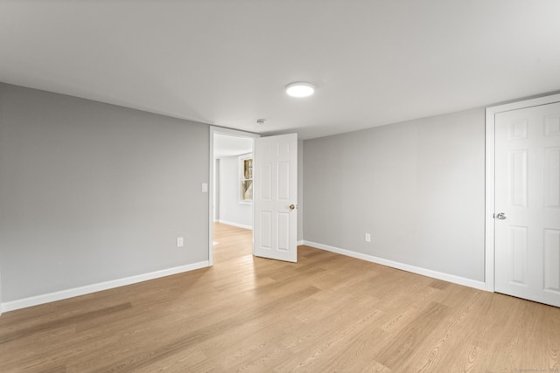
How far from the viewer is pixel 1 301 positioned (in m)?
2.34

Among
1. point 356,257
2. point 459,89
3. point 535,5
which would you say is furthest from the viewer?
point 356,257

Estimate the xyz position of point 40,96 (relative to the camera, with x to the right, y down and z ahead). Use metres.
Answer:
(-2.47, -0.93, 2.53)

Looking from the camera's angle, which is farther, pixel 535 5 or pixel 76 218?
pixel 76 218

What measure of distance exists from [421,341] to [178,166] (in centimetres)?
339

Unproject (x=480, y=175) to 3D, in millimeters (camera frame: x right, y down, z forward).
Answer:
(2454, -139, 2998)

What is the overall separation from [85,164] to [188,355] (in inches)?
93.3

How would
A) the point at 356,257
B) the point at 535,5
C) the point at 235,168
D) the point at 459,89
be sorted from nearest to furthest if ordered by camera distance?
1. the point at 535,5
2. the point at 459,89
3. the point at 356,257
4. the point at 235,168

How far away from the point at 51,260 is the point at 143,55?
237cm

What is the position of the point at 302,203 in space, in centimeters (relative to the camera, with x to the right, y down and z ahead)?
(47, 37, 517)

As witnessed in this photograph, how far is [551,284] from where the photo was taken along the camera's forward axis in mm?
2559

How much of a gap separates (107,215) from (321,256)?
3.25 m

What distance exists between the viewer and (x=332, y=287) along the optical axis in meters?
3.00

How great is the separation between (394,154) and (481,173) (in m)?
1.11

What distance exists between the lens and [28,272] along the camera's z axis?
2.47 m

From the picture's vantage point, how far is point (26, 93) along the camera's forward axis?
2.46 metres

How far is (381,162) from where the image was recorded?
156 inches

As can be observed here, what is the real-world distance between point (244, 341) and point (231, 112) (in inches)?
101

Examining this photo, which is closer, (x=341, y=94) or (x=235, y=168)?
(x=341, y=94)

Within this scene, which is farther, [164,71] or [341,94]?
[341,94]

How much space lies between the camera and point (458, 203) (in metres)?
3.17

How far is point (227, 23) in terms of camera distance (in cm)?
147

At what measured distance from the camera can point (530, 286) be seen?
105 inches
